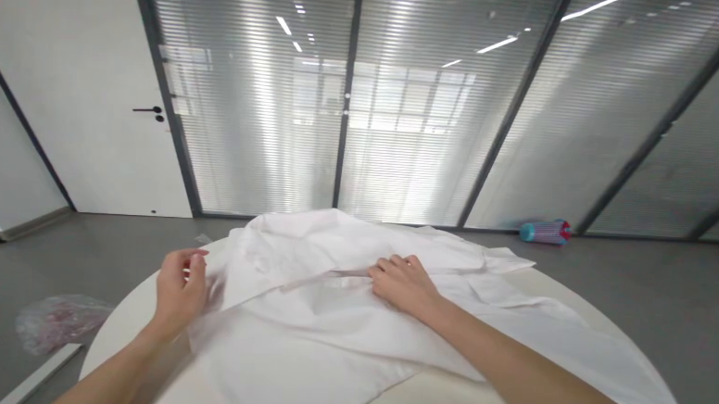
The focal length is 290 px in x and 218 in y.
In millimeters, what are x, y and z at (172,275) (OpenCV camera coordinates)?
(-237, 121, 340)

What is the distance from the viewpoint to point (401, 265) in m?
0.428

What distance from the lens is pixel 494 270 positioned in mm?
597

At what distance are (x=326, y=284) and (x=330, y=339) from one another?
0.106 metres

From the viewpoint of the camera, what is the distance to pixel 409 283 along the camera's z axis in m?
0.397

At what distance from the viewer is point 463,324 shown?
0.331 metres

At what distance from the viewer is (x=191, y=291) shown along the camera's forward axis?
13.05 inches

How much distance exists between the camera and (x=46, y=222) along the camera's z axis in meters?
2.188

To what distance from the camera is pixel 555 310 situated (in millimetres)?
481

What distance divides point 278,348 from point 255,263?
153 millimetres

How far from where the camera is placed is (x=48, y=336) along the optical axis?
3.197 ft

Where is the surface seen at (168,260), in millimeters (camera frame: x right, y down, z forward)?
(-249, 101, 356)

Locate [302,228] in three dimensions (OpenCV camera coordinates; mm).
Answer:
(-98, 62, 495)

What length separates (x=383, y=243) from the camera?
49.8 centimetres
